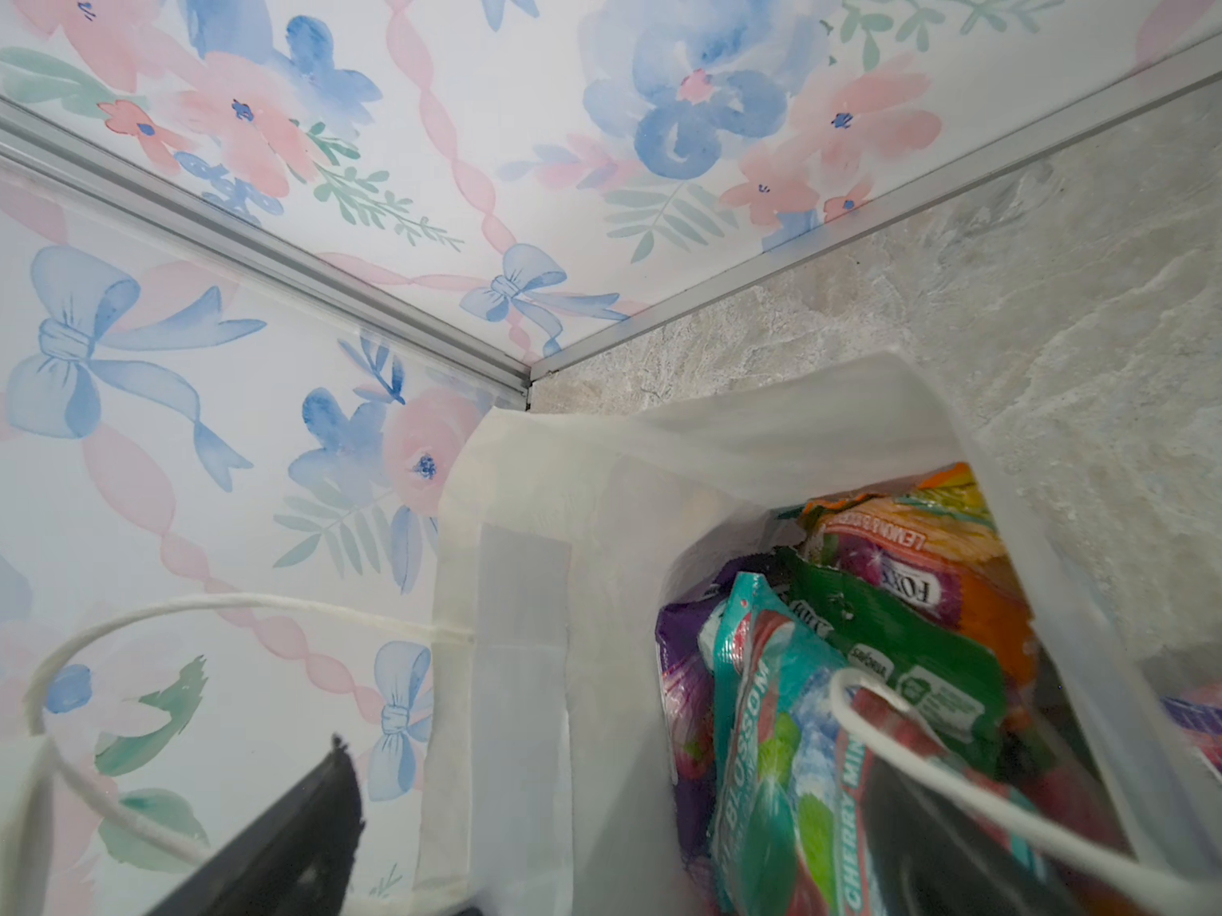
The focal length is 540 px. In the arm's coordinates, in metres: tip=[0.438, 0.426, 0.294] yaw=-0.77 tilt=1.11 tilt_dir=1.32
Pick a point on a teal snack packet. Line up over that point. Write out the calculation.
Teal snack packet: pixel (767, 747)
Where the gripper would land: (824, 765)
Error right in the picture ~ -0.026 m
Error up in the picture ~ 0.004 m
Picture right, in the arm's axes = (cos(yaw), sin(yaw)) = (cos(-0.77), sin(-0.77)) = (0.718, -0.696)
Picture up, in the arm's axes = (-sin(yaw), cos(yaw)) = (0.696, 0.718)
Move = error right * picture right + error up * picture up = -0.026 * (0.718, -0.696) + 0.004 * (0.696, 0.718) = (-0.016, 0.021) m
Target = tip + move = (0.438, 0.426) + (-0.016, 0.021) = (0.422, 0.447) m
Distance to move = sqrt((-0.016)**2 + 0.021**2) = 0.026 m
Lined up to begin with (within 0.02 m)? 0.026 >= 0.02, so no
